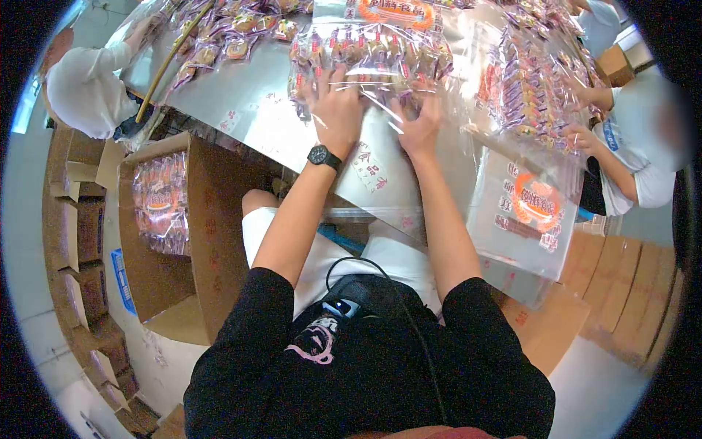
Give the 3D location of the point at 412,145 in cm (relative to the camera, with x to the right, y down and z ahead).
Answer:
(10.8, -12.9, 36.9)

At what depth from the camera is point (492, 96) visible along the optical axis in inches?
15.76

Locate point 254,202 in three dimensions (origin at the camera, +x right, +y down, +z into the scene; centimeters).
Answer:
(-24.6, -4.2, 54.2)

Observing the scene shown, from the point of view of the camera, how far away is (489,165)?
15.95 inches

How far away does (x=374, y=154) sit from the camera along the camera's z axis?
0.41 m

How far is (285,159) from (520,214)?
526 mm

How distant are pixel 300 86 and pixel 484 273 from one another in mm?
535

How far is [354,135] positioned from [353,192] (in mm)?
106

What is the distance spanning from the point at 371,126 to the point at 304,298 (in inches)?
15.21

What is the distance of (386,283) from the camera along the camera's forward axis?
0.47 metres

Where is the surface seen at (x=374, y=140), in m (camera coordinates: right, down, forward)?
(0.045, -0.150, 0.412)

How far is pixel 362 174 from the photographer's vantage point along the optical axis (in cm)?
41.5

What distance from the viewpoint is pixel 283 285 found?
307 mm

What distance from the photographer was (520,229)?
0.41 m

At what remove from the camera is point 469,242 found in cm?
31.6

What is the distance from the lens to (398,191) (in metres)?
0.41
